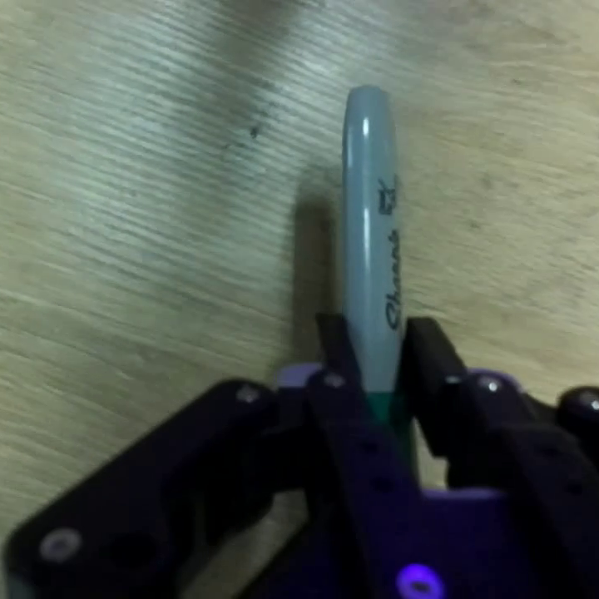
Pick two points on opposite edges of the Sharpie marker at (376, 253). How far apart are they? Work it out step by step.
Real size ~ 1.7 cm
Edges: (337, 255), (399, 252)
Size in the image = sqrt((399 - 337)**2 + (255 - 252)**2) = 62 px
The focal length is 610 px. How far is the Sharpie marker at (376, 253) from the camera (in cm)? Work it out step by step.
Distance from the camera = focal length * real size / size in the image = 610 * 1.7 / 62 = 16.7 cm
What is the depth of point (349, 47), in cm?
22.6
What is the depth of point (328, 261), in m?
0.21
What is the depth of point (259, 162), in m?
0.22
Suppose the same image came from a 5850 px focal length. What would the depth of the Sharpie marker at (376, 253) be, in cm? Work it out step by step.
Distance from the camera = focal length * real size / size in the image = 5850 * 1.7 / 62 = 160.4 cm
